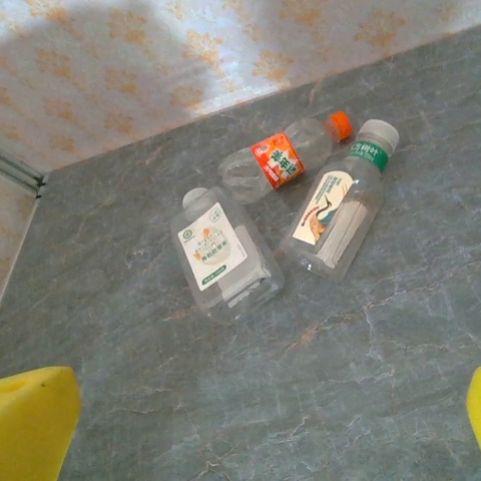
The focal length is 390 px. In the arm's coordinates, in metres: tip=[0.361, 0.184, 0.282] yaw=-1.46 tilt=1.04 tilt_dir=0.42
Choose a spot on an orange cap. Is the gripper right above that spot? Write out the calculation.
Orange cap: pixel (340, 125)
Going straight down, the gripper lands at: (433, 433)
Gap right in the picture: about -0.034 m
Gap up in the picture: about 0.308 m
Picture right, in the arm's axes = (cos(yaw), sin(yaw)) = (cos(-1.46), sin(-1.46)) = (0.111, -0.994)
Picture up, in the arm's axes = (-sin(yaw), cos(yaw)) = (0.994, 0.111)
Move = gap right * picture right + gap up * picture up = -0.034 * (0.111, -0.994) + 0.308 * (0.994, 0.111) = (0.302, 0.068) m
Target = tip + move = (0.361, 0.184) + (0.302, 0.068) = (0.663, 0.252) m
Distance to move = sqrt(0.302^2 + 0.068^2) = 0.310 m
Lined up (within 0.02 m)? 0.310 >= 0.02, so no
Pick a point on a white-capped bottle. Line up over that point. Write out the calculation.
White-capped bottle: pixel (232, 273)
Going straight down, the gripper lands at: (433, 433)
Gap right in the picture: about -0.150 m
Gap up in the picture: about 0.143 m
Picture right, in the arm's axes = (cos(yaw), sin(yaw)) = (cos(-1.46), sin(-1.46)) = (0.111, -0.994)
Picture up, in the arm's axes = (-sin(yaw), cos(yaw)) = (0.994, 0.111)
Move = gap right * picture right + gap up * picture up = -0.150 * (0.111, -0.994) + 0.143 * (0.994, 0.111) = (0.125, 0.165) m
Target = tip + move = (0.361, 0.184) + (0.125, 0.165) = (0.486, 0.349) m
Distance to move = sqrt(0.125^2 + 0.165^2) = 0.207 m
Lined up before the move (within 0.02 m)? 0.207 >= 0.02, so no
